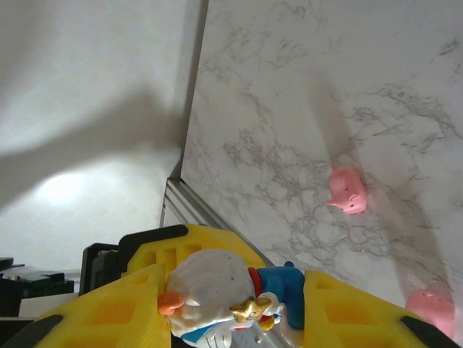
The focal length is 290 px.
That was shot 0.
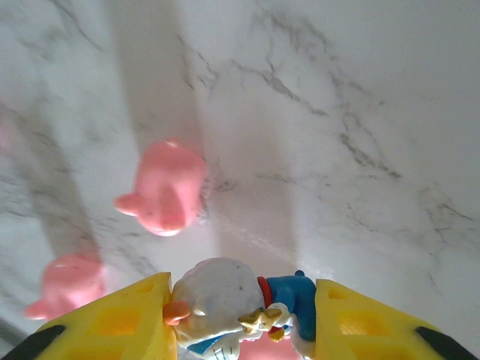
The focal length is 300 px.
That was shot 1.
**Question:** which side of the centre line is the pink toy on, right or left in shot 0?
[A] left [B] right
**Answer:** B

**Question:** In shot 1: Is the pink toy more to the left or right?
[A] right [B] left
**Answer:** B

